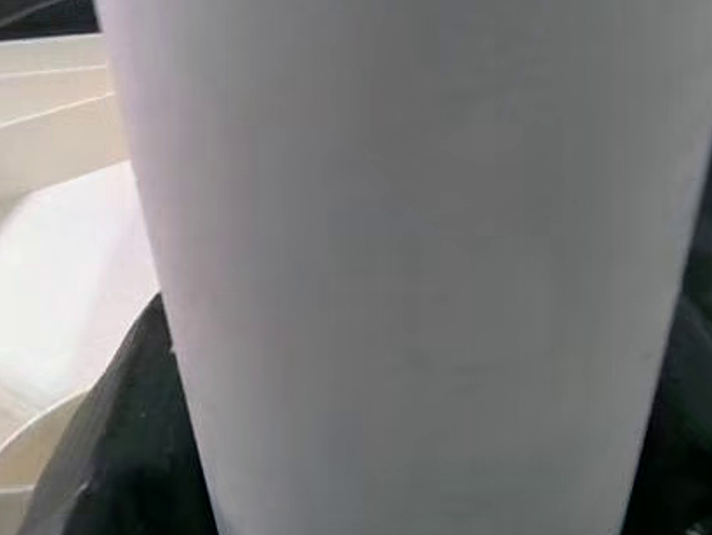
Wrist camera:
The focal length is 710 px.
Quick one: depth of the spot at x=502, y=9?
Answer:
About 1.7in from the camera.
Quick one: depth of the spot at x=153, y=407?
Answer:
About 2.5in from the camera.
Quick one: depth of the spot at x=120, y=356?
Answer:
About 2.8in from the camera.
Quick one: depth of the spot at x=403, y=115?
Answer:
About 1.9in from the camera.
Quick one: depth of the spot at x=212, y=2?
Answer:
About 1.8in from the camera.
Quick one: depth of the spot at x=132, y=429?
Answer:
About 2.4in from the camera.
